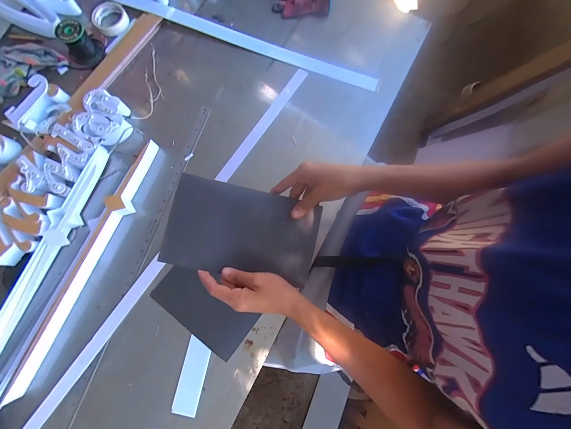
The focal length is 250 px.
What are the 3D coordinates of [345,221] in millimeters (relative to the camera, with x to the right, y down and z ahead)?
(143, 17, 594)

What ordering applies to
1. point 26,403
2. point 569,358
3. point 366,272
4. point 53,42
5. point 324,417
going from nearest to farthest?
point 569,358 < point 366,272 < point 26,403 < point 53,42 < point 324,417

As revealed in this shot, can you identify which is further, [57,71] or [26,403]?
[57,71]

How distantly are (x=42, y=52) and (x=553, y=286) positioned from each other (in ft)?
3.710

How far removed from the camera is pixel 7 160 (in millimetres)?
639

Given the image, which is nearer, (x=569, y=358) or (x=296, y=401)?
(x=569, y=358)

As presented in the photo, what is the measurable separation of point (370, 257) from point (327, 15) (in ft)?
2.441

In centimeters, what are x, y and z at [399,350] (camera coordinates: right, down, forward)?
(20.7, 24.6, 45.1)

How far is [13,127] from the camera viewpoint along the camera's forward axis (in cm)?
62.6

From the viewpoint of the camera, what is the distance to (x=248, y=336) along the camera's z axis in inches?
21.70

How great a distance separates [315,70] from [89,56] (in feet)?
2.148

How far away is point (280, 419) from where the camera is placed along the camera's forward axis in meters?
1.206

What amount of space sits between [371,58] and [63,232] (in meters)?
1.027

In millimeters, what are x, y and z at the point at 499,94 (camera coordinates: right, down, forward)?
(999, -556, 1164)

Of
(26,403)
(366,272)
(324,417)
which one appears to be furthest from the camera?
(324,417)

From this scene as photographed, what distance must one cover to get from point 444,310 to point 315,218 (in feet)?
0.674

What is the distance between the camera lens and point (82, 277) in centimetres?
58.7

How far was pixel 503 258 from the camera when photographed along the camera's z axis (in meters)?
0.228

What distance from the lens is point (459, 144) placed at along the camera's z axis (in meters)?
1.225

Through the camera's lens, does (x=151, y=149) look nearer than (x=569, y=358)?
No

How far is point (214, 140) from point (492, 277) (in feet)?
2.284

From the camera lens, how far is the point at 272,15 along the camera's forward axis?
78.1 cm

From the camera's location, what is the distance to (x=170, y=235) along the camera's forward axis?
0.373 meters
